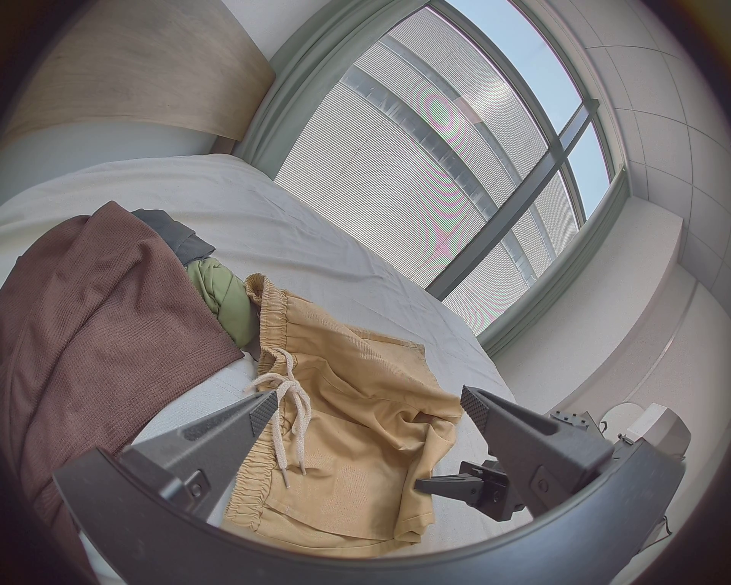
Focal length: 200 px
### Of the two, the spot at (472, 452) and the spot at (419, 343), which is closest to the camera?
spot at (472, 452)

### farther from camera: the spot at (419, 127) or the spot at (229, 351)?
spot at (419, 127)

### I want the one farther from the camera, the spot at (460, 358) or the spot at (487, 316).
spot at (487, 316)

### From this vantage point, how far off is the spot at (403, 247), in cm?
134.3

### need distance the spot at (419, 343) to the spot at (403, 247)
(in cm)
90.0

